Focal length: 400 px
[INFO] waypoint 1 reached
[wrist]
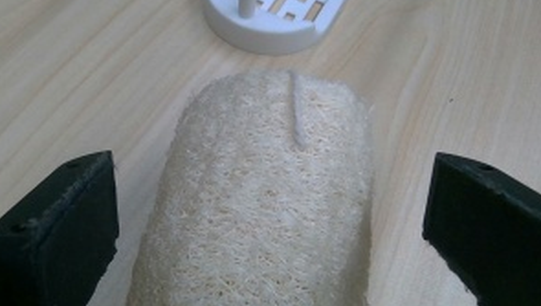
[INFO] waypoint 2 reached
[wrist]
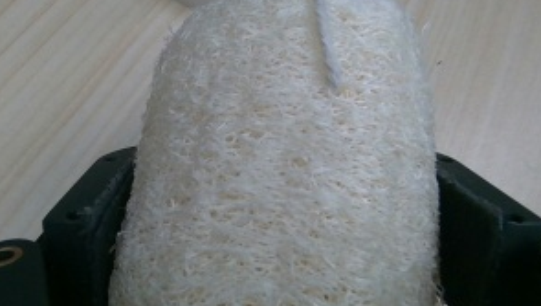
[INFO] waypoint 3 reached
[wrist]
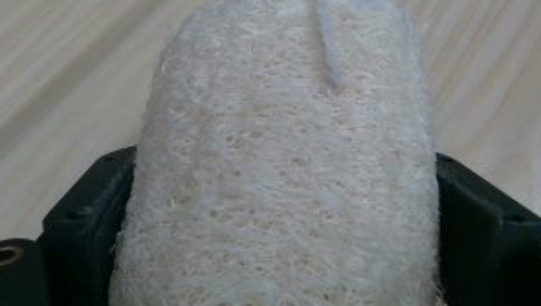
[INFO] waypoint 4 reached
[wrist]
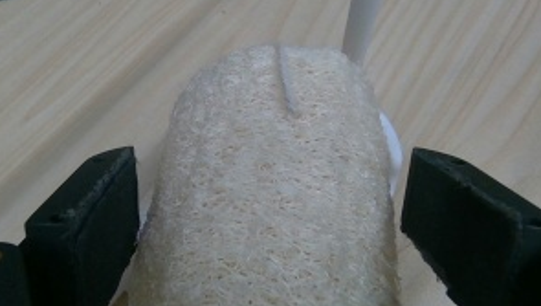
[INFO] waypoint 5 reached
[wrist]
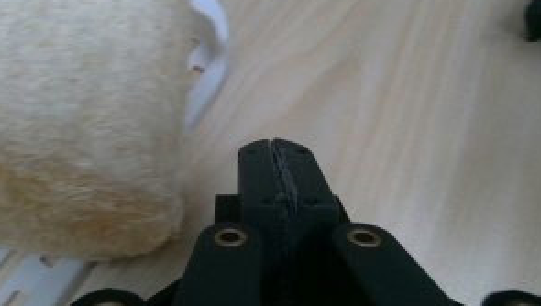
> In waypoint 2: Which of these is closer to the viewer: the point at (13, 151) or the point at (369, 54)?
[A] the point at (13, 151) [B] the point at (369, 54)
B
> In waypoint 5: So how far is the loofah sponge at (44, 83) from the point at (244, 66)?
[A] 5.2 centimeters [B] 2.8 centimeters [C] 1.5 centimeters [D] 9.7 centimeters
D
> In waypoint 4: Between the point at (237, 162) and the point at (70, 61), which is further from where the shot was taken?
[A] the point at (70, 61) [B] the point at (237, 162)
A
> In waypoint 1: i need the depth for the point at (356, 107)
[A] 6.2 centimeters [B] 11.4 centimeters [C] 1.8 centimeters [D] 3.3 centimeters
B
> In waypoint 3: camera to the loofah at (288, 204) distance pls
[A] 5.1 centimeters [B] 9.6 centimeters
A
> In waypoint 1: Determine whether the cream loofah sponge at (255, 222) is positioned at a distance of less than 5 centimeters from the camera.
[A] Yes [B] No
B
